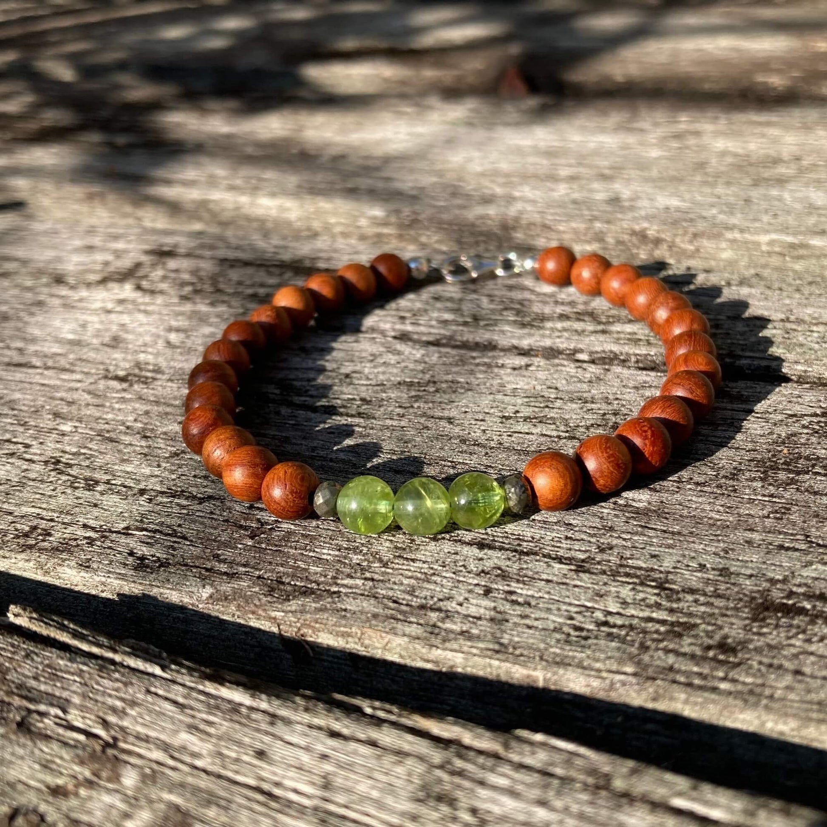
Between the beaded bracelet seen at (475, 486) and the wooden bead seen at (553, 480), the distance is 0.8 cm.
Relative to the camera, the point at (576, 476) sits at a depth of 14.0 cm.
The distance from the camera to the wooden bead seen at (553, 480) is 13.9 cm.
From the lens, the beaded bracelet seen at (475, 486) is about 13.9 cm away.
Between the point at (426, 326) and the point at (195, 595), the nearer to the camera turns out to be the point at (195, 595).
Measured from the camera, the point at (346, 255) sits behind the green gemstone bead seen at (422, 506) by 5.5 cm.
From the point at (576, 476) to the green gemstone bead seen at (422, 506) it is 1.7 cm.
